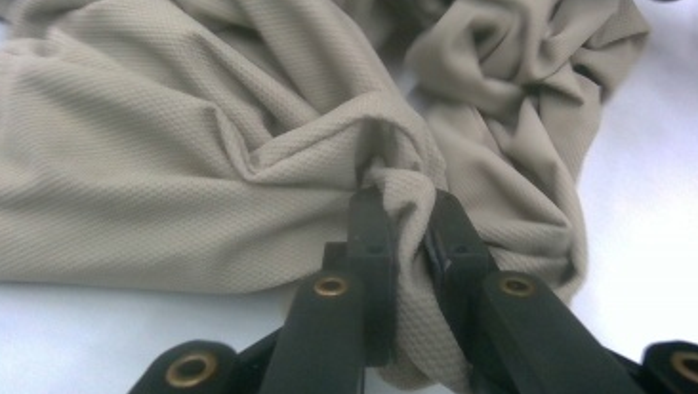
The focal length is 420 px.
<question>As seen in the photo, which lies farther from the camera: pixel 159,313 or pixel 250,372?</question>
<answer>pixel 159,313</answer>
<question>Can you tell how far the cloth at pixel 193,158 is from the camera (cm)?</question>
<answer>about 10.0 cm</answer>
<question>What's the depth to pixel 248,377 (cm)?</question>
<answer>about 6.3 cm</answer>
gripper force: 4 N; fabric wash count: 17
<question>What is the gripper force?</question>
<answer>4 N</answer>
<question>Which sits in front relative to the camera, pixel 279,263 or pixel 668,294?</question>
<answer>pixel 279,263</answer>
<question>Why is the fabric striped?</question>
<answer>It isn't striped; it's plain beige with a fine textured weave.</answer>
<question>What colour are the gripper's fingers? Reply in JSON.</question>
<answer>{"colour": "black"}</answer>
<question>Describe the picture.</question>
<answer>A black gripper with brass-coloured rivets pinches a fold of crumpled beige textured fabric above a white surface.</answer>
